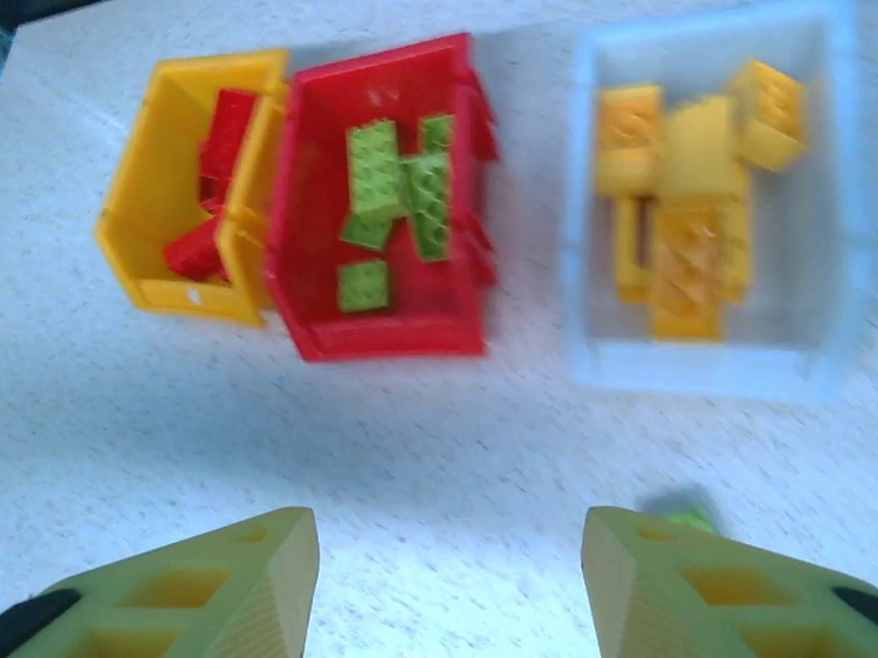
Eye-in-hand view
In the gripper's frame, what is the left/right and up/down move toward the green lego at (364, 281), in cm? 5.2 left, then 5.1 down
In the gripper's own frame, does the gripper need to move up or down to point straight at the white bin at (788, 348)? down
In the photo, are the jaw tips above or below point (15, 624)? above
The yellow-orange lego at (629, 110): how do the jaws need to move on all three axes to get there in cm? 9.7 right, then 5.4 up, then 23.7 forward
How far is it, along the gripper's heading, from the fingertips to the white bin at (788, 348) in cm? 14.3
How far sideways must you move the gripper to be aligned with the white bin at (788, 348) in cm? 15.3 right
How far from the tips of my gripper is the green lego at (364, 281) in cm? 26.9
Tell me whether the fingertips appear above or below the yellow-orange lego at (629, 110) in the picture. below
